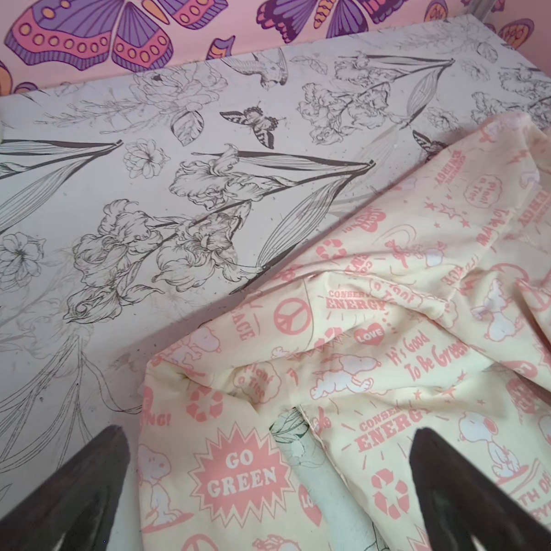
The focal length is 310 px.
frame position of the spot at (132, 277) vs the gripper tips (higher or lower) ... Higher.
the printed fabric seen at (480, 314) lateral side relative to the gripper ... Right.
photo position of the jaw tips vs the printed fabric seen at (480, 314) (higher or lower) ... Lower.
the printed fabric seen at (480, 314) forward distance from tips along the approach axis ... 18.9 cm.
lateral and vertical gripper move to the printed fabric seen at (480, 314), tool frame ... Right by 20.6 cm; down by 8.6 cm.
